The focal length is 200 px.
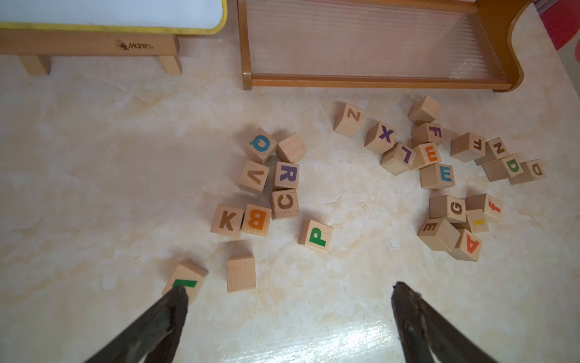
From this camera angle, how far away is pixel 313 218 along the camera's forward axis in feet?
0.890

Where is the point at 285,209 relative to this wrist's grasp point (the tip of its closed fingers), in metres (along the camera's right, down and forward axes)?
(-0.001, -0.017, 0.143)

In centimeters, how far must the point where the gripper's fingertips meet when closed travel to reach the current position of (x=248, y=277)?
13.4

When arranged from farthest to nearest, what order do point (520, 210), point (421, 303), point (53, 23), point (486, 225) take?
point (520, 210)
point (486, 225)
point (53, 23)
point (421, 303)

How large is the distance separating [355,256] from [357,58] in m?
0.302

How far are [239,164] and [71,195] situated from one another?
0.622ft

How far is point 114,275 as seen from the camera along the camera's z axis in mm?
219

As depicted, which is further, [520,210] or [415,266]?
[520,210]

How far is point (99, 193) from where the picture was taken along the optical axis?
0.773 feet

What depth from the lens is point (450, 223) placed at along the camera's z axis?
11.35 inches

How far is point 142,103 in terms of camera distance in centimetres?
27.1

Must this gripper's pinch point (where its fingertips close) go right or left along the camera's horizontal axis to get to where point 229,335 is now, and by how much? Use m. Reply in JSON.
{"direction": "left", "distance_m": 0.062}

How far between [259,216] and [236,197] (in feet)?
0.156

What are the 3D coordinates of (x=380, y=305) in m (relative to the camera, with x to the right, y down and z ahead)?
(0.121, 0.151, 0.258)

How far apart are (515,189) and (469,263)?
16.2 centimetres

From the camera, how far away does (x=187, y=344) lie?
8.45 inches

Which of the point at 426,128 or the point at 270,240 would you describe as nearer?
the point at 270,240

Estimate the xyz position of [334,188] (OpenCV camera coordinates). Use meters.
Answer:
(0.069, 0.014, 0.287)

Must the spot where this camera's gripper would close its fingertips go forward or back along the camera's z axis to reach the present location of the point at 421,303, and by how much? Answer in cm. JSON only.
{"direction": "back", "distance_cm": 1.9}

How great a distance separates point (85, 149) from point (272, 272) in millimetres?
265

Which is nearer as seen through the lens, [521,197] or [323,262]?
[323,262]

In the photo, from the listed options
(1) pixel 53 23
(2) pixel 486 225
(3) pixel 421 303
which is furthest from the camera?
(2) pixel 486 225

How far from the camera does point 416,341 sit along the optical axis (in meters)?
0.080

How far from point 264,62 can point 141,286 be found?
0.315m

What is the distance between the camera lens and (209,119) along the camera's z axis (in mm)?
281

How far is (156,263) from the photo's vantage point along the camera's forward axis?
22.8 cm

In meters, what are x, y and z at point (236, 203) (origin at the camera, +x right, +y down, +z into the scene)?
(-0.063, 0.030, 0.259)
